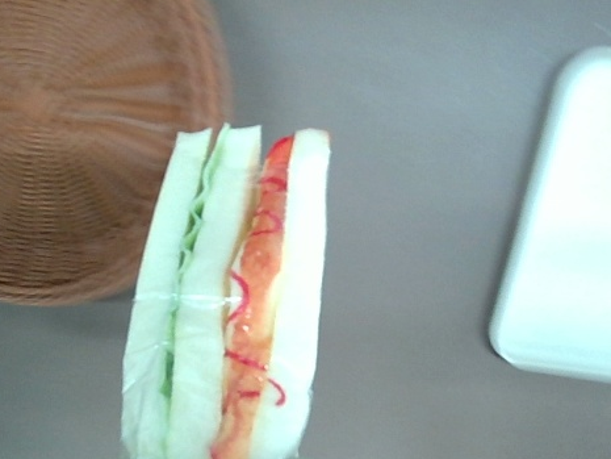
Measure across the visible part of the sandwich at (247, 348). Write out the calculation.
Real size ≈ 4.6 cm
Opposite edges: (128, 339), (315, 354)
Size in the image = √((315 - 128)² + (354 - 339)²) = 188 px
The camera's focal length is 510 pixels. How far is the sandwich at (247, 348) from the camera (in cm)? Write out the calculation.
Distance from the camera = focal length × real size / size in the image = 510 × 4.6 / 188 = 12.5 cm
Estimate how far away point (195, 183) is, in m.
0.15
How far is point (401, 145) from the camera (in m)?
0.41
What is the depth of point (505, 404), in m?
0.47
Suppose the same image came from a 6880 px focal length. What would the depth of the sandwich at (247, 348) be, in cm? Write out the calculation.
Distance from the camera = focal length × real size / size in the image = 6880 × 4.6 / 188 = 168.3 cm
